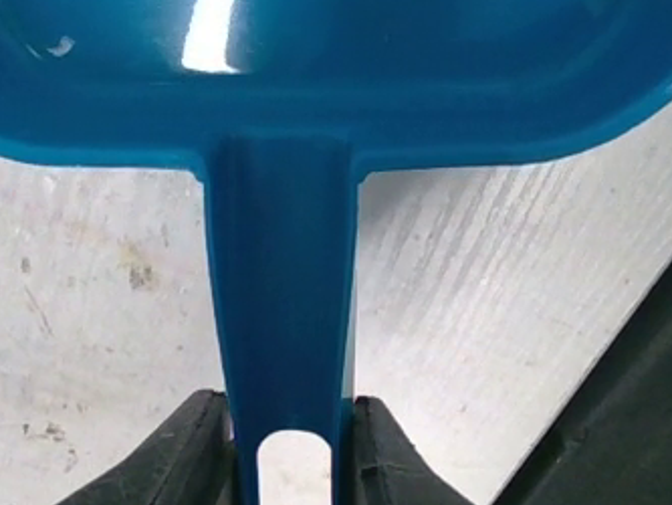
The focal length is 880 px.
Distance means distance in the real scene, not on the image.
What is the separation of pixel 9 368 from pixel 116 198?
0.185ft

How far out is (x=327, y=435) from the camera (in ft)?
0.41

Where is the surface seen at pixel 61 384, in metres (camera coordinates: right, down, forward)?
(-0.065, 0.031, 0.203)

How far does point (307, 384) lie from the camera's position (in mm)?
121

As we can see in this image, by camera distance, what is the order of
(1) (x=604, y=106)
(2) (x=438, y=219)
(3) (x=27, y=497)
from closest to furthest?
(1) (x=604, y=106) < (2) (x=438, y=219) < (3) (x=27, y=497)

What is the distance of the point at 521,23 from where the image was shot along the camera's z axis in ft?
0.43

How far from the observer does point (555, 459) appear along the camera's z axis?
0.20 meters

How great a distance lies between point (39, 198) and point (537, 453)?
125 mm

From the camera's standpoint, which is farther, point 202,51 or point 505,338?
point 505,338

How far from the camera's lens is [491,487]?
0.21m

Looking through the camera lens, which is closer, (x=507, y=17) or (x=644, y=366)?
(x=507, y=17)

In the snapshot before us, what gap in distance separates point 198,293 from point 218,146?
78 mm

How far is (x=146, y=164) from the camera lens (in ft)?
0.38

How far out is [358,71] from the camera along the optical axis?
0.13m

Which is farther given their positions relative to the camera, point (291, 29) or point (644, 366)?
point (644, 366)

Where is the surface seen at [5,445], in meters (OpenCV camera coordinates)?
(-0.084, 0.049, 0.216)

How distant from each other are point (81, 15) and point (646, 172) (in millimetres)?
103

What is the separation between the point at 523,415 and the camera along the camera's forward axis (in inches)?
7.75

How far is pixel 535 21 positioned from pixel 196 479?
0.08 meters

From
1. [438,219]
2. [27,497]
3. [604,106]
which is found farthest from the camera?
[27,497]

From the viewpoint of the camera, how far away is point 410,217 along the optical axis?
173 mm

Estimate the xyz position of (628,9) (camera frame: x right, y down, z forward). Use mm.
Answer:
(41, -34, 126)

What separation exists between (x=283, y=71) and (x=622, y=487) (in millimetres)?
135
